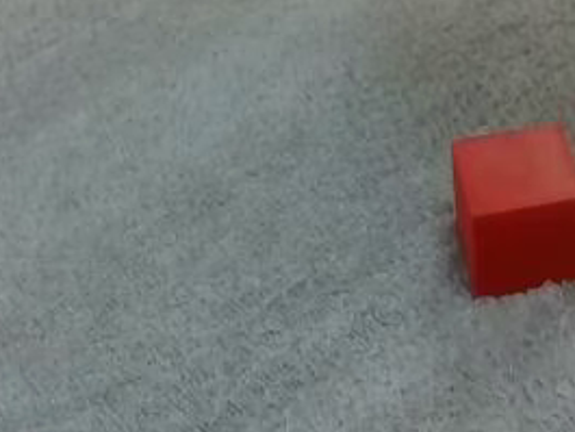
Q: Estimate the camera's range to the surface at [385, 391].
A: 0.278 m
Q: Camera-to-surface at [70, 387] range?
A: 0.295 m
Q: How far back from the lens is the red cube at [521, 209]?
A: 0.287 m
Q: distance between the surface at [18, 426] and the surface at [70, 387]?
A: 0.014 m
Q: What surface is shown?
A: It is a grey, fabric-like surface, similar to a carpet or towel.
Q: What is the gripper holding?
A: Nothing; no gripper is visible.
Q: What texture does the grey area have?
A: It looks fuzzy, with a short, uneven pile.
